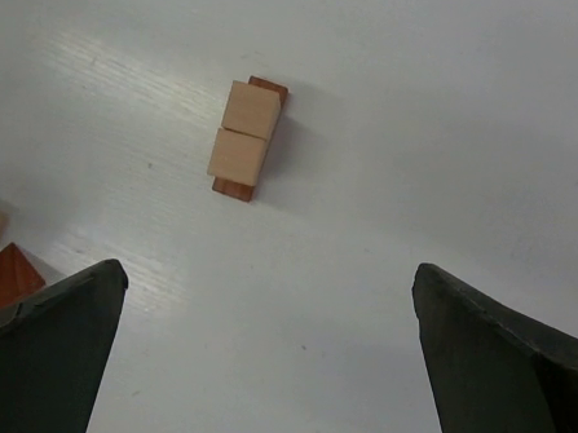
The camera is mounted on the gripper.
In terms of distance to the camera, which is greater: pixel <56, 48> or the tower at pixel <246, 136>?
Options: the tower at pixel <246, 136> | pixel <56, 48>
pixel <56, 48>
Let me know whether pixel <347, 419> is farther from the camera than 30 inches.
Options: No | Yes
No
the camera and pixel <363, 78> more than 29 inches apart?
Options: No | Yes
No
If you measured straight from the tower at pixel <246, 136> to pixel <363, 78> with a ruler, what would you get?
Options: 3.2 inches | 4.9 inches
4.9 inches
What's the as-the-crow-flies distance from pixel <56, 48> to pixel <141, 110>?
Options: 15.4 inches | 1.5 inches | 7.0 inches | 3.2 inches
3.2 inches
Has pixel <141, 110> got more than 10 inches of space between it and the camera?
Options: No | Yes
Yes
